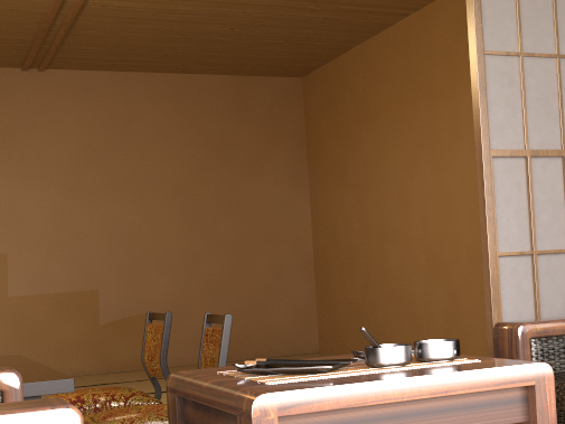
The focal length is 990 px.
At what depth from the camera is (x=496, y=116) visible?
3.81 m

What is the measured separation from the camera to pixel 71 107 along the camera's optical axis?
840cm

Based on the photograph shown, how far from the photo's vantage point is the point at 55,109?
8357mm

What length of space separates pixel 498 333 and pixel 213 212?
6.41 m

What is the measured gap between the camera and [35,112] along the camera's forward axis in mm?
8303

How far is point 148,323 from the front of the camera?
5547 millimetres

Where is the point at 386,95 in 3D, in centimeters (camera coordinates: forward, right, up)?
(749, 78, 87)

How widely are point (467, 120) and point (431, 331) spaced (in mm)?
1544

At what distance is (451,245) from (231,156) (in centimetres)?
280

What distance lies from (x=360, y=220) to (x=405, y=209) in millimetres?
808

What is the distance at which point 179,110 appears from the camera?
28.6 feet

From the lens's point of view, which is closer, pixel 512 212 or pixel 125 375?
pixel 512 212

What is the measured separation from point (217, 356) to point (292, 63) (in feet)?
15.3

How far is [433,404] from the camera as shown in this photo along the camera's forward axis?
1584 millimetres

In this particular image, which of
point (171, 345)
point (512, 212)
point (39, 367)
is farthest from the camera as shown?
point (171, 345)

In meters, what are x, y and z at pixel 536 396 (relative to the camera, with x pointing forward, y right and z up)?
(1.63, 0.43, -0.31)

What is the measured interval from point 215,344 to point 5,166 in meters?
4.37

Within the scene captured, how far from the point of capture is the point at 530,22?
389cm

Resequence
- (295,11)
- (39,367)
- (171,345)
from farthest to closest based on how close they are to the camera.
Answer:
(171,345)
(295,11)
(39,367)

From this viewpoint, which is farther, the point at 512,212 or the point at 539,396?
the point at 512,212

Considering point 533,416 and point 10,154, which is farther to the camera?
point 10,154

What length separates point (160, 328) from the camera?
536cm

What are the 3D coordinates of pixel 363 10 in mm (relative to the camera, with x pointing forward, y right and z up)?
(6934, 561, 1390)
